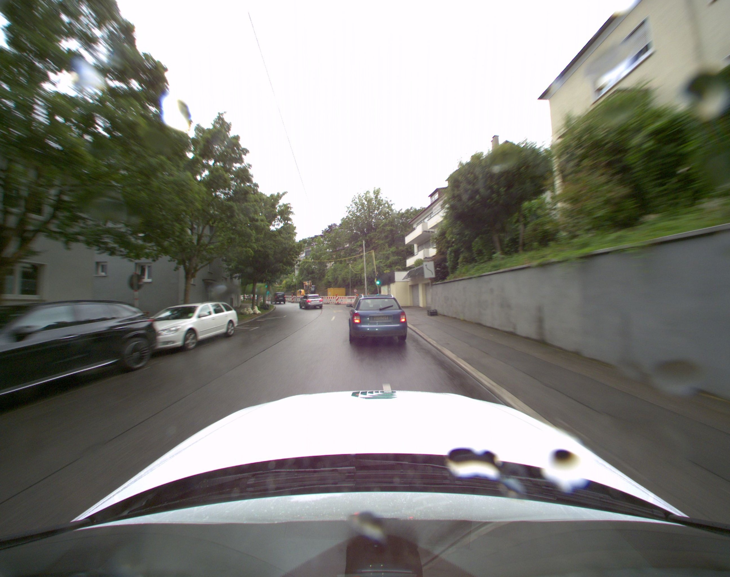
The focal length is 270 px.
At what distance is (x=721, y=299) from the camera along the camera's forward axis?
10.8ft

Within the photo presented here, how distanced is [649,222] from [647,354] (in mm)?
2447

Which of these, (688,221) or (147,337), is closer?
(688,221)

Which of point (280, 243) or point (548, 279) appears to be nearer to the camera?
point (548, 279)

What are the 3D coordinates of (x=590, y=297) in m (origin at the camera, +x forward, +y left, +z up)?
(5.21, -4.21, -0.20)

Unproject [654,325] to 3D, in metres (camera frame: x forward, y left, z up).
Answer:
(4.05, -4.21, -0.57)

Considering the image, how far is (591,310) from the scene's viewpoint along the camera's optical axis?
204 inches

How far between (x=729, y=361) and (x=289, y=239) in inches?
845

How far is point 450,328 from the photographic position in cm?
955

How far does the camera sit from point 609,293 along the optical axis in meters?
4.82

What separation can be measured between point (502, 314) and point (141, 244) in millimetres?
12401

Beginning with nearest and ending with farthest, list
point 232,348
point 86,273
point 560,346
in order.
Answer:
point 560,346, point 232,348, point 86,273

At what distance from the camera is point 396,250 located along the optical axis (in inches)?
1575

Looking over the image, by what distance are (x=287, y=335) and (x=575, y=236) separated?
9172 mm

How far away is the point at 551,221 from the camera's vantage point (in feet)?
23.8

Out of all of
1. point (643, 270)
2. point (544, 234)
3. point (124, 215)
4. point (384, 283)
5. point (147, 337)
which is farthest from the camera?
point (384, 283)

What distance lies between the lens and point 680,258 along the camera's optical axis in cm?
371

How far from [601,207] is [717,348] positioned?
12.8 ft

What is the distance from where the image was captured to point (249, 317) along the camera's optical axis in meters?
19.9

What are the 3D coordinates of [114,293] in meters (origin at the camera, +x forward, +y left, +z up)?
(16.76, 15.68, -0.40)

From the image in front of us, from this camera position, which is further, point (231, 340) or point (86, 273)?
point (86, 273)

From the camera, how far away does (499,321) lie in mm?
8663

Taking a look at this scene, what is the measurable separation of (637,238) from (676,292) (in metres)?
0.99
